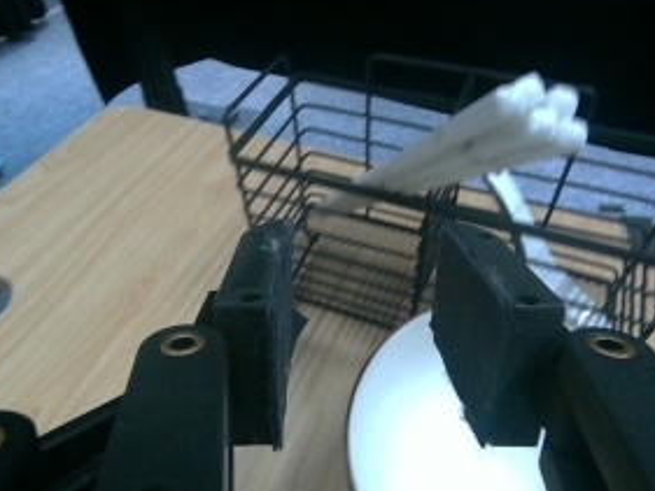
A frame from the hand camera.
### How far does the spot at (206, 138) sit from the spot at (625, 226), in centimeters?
Close to 35.9 cm.

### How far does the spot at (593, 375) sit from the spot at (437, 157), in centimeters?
Close to 11.3 cm.

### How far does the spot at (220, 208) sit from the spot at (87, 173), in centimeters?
Close to 13.8 cm.

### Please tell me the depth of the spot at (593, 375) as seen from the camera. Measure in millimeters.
64 mm from the camera.

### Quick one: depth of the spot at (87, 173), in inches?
Its depth is about 17.6 in.

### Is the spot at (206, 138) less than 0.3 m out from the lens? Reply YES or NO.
NO

